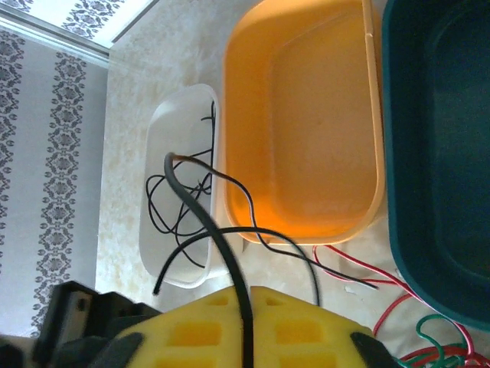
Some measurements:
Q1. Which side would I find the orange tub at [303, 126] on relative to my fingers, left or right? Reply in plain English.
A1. The orange tub at [303, 126] is positioned to the gripper's right.

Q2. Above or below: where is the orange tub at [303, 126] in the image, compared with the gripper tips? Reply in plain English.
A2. In the image, the orange tub at [303, 126] is above the gripper tips.

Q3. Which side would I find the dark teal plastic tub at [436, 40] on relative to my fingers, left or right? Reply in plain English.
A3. The dark teal plastic tub at [436, 40] is positioned to the gripper's right.

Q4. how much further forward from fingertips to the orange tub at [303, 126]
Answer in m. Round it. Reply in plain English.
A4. The fingertips would come level with the orange tub at [303, 126] after a forward move of 0.26 metres.

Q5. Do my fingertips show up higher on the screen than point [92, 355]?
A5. Yes.

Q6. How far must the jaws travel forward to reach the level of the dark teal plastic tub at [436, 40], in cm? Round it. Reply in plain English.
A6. For the fingertips to be even with the dark teal plastic tub at [436, 40], the arm must advance 20 centimetres.

